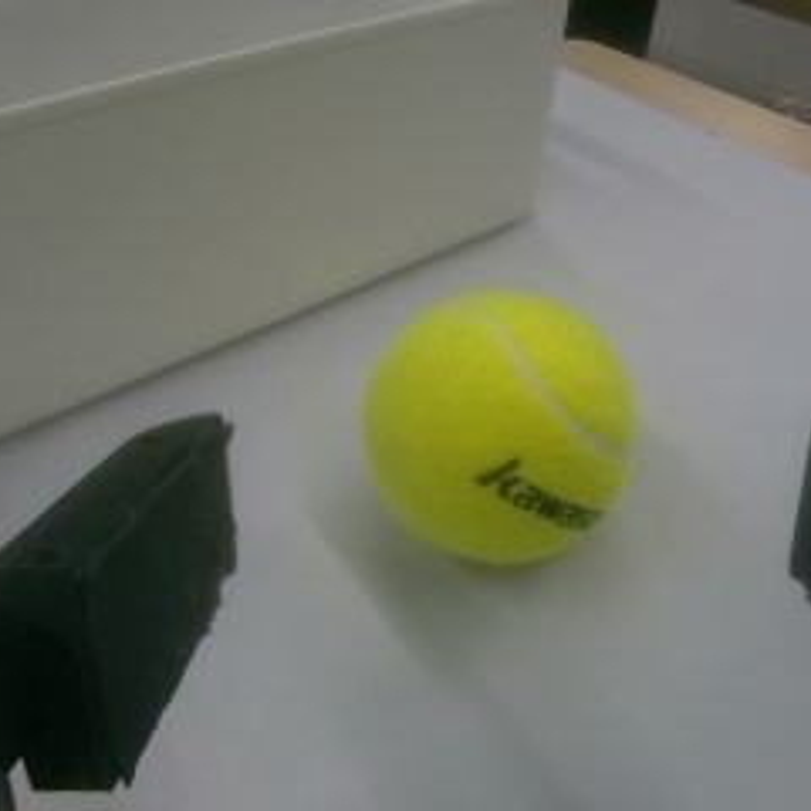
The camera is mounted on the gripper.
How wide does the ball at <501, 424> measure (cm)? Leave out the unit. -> 6.4
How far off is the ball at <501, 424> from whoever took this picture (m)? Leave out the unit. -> 0.154
